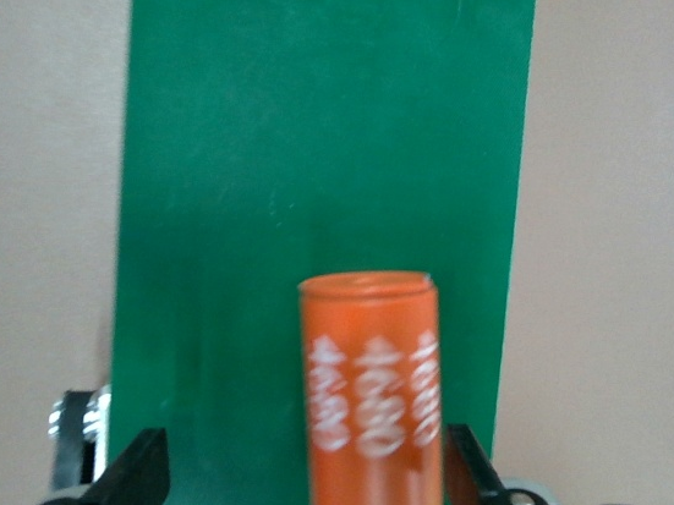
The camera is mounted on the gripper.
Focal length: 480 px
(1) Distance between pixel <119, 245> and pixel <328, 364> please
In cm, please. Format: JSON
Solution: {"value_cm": 8.2}
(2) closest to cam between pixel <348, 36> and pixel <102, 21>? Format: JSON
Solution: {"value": "pixel <348, 36>"}
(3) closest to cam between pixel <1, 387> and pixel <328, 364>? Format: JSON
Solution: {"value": "pixel <328, 364>"}
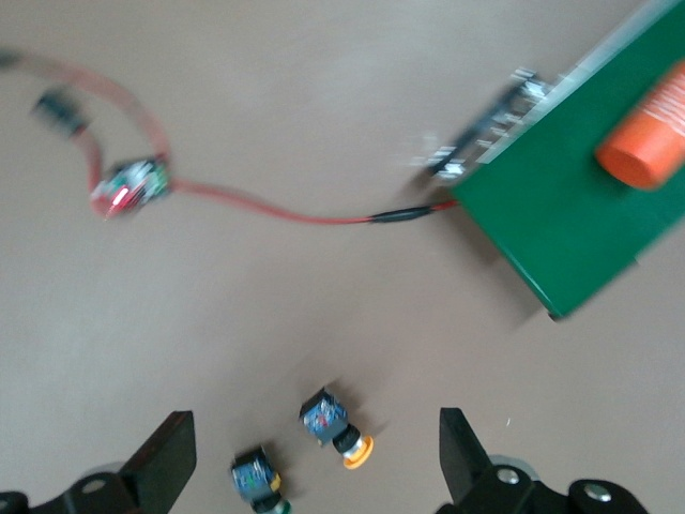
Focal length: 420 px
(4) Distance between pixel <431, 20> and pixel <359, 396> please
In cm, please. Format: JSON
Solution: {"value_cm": 36.8}
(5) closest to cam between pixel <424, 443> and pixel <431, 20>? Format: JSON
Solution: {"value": "pixel <431, 20>"}
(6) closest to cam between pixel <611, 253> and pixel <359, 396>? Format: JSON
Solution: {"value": "pixel <611, 253>"}
